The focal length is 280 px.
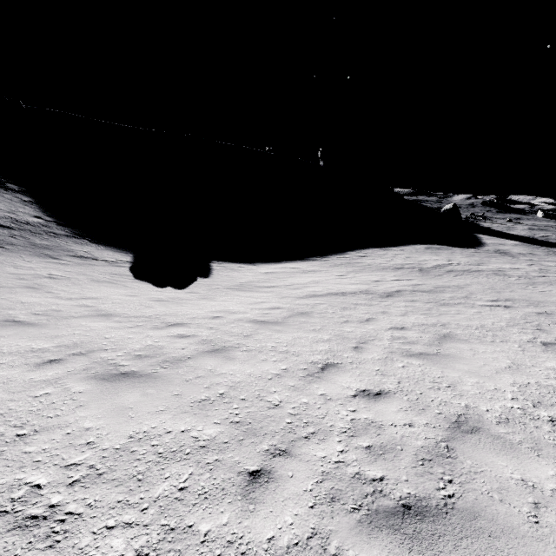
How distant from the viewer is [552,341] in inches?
274

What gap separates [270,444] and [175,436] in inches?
42.8

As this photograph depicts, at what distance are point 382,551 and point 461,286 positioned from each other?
15.1 meters

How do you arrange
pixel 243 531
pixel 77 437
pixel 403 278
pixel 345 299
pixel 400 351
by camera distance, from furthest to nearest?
1. pixel 403 278
2. pixel 345 299
3. pixel 400 351
4. pixel 77 437
5. pixel 243 531

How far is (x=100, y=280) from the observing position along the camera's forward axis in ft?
39.8

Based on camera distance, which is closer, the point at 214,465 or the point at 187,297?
the point at 214,465

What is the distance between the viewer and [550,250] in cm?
3591

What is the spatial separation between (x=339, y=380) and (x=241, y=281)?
1136 centimetres

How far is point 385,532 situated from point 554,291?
16.4 m

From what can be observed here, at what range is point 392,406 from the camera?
400 cm

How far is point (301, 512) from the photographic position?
2.35 m

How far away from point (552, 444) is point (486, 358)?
9.36 feet

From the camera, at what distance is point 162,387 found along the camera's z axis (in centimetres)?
414

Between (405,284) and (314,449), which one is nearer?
(314,449)

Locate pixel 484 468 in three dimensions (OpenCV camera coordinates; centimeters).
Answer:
(215, 199, 290)

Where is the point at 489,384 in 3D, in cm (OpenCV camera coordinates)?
(360, 181, 473)

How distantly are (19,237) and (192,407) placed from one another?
19734 millimetres

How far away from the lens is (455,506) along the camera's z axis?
247 cm

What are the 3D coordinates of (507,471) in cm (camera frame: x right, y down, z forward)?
(238, 200, 288)

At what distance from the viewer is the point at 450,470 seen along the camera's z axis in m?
2.86

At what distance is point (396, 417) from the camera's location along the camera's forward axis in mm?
3727

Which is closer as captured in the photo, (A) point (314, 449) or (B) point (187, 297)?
(A) point (314, 449)

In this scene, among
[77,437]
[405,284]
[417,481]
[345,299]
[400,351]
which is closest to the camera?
[417,481]
